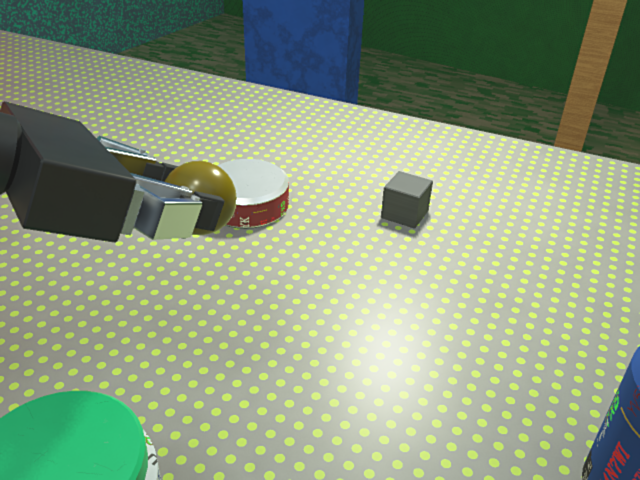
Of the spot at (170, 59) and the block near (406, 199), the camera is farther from the spot at (170, 59).
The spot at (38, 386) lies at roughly 456 millimetres from the camera.
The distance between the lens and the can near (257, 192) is 610 millimetres.
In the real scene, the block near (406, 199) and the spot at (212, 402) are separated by 277 millimetres, point to point.
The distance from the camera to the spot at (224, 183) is 384 millimetres.
